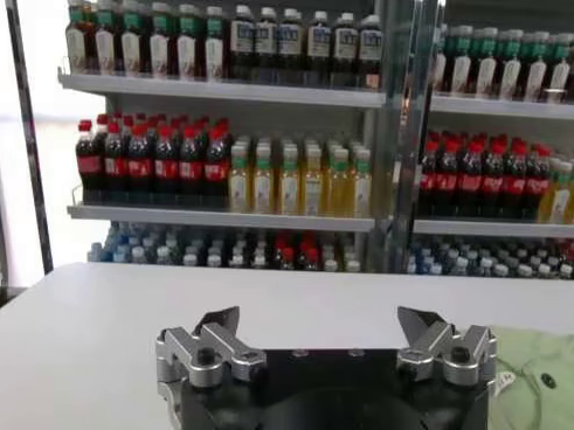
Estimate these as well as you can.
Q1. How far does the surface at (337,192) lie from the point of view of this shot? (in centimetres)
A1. 114.6cm.

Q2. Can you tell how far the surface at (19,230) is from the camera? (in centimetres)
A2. 184.7cm.

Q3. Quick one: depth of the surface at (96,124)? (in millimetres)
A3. 1155mm.

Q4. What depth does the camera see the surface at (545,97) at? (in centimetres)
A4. 111.1cm.

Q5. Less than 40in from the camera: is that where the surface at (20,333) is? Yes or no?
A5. Yes.

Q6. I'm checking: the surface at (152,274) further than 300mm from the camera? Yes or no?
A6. Yes.

